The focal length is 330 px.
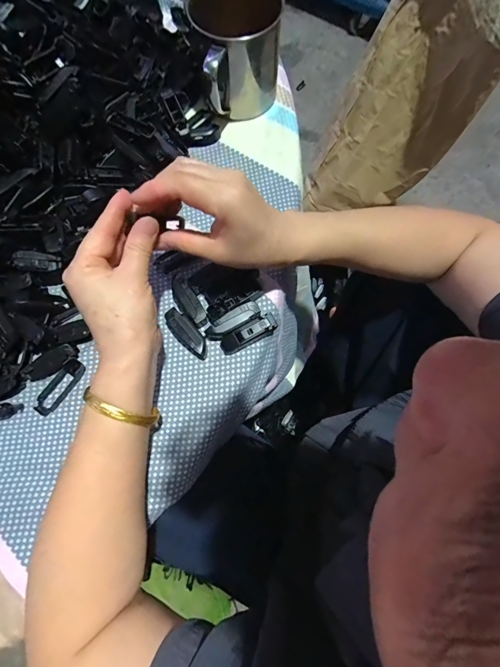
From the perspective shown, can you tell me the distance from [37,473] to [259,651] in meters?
0.23

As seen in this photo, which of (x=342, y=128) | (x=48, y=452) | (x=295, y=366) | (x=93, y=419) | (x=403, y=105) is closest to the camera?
(x=93, y=419)

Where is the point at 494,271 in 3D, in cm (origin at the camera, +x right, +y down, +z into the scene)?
(21.0, -5.4, 28.3)

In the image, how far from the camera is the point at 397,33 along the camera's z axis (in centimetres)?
75.1

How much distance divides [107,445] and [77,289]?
0.11 meters

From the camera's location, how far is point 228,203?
0.23 m

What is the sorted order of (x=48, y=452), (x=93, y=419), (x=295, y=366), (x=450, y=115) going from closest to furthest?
(x=93, y=419) → (x=48, y=452) → (x=295, y=366) → (x=450, y=115)

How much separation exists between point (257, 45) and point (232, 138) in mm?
88

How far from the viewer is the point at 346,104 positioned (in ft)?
3.05

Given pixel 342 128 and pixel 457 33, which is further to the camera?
pixel 342 128

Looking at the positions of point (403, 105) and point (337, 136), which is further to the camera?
point (337, 136)

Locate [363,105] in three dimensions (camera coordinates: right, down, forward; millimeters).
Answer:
(305, -611, 885)

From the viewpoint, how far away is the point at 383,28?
0.77 metres

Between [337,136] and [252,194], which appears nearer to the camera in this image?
[252,194]

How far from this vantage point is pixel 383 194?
1.07 metres

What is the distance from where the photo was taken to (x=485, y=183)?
1.25 meters

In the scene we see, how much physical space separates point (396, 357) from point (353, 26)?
1841mm

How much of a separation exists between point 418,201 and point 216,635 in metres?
1.47

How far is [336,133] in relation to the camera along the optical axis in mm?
997

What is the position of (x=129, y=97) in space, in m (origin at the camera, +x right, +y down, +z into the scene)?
(-0.130, -0.256, 0.357)

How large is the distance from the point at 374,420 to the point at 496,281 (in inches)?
7.17

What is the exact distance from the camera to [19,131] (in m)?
0.32

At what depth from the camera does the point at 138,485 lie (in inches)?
9.83
